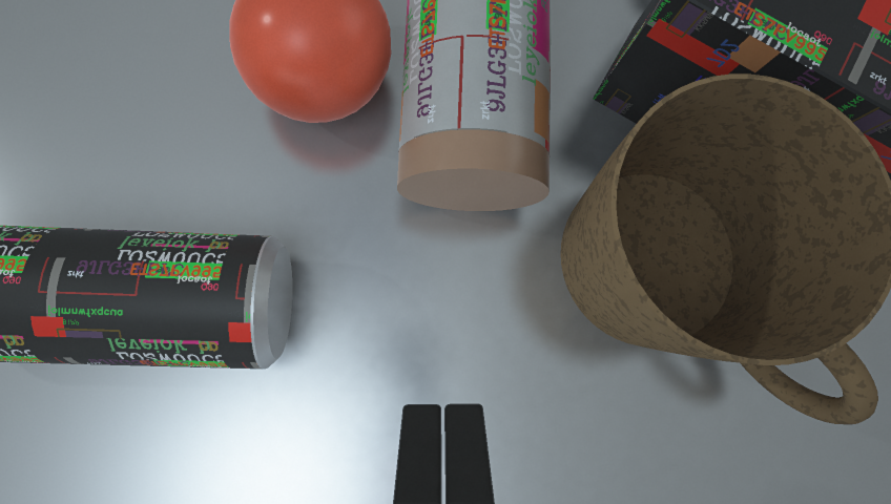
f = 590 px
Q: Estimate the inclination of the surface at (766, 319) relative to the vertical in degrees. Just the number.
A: 5
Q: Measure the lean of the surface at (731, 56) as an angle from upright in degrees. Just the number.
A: 0
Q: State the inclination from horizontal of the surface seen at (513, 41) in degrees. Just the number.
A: 21
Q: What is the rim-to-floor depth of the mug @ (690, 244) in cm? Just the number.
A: 8.6
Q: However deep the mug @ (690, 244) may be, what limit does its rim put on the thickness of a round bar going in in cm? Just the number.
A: 9.4
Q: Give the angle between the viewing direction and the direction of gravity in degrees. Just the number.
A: 11
